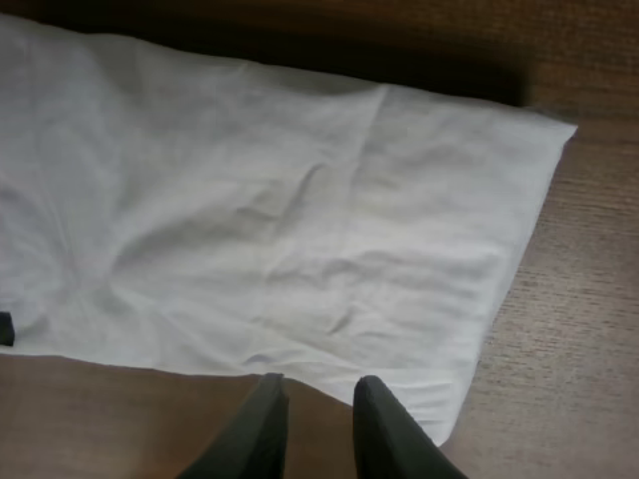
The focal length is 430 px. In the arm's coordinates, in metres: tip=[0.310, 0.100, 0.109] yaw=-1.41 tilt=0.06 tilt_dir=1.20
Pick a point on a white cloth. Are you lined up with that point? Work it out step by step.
White cloth: pixel (256, 218)
Where the gripper would land: (331, 235)
Gap right in the picture ≈ -0.032 m
Gap up in the picture ≈ 0.006 m
Picture right, in the arm's axes = (cos(yaw), sin(yaw)) = (cos(-1.41), sin(-1.41)) = (0.160, -0.987)
Picture up, in the arm's axes = (-sin(yaw), cos(yaw)) = (0.987, 0.160)
Move = gap right * picture right + gap up * picture up = -0.032 * (0.160, -0.987) + 0.006 * (0.987, 0.160) = (0.001, 0.033) m
New position = tip + move = (0.310, 0.100) + (0.001, 0.033) = (0.311, 0.133) m
Distance to move = sqrt(0.001^2 + 0.033^2) = 0.033 m
Lined up (within 0.02 m)? 0.033 >= 0.02, so no
